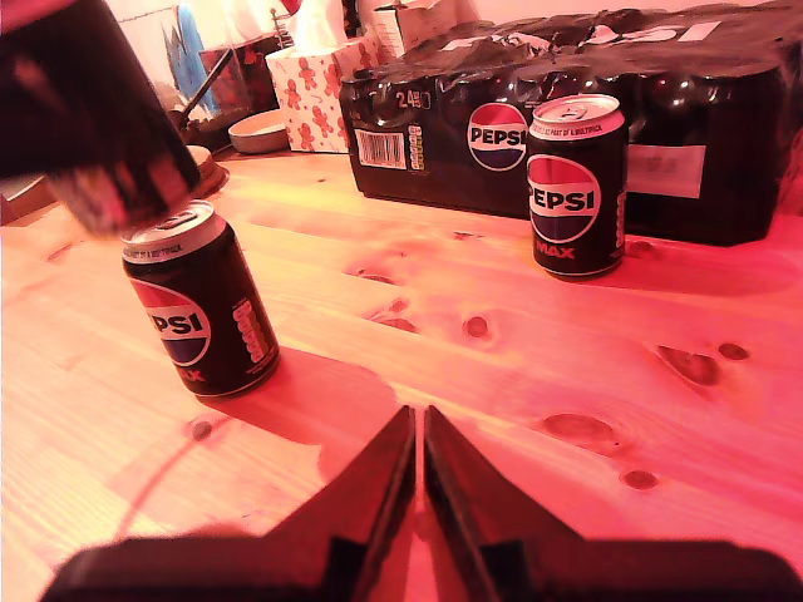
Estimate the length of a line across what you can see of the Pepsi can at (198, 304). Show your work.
Actual size: about 6.2 cm
Endpoints: (155, 327), (251, 278)
Apparent size = sqrt((251 - 155)^2 + (327 - 278)^2) = 108 px
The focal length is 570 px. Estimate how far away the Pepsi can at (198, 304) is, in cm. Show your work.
Depth = focal length * actual size / apparent size = 570 * 6.2 / 108 = 32.7 cm
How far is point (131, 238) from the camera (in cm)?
31.2
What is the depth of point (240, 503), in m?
0.298
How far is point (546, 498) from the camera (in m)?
0.268
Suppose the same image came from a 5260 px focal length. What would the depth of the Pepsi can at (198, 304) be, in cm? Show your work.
Depth = focal length * actual size / apparent size = 5260 * 6.2 / 108 = 302.0 cm
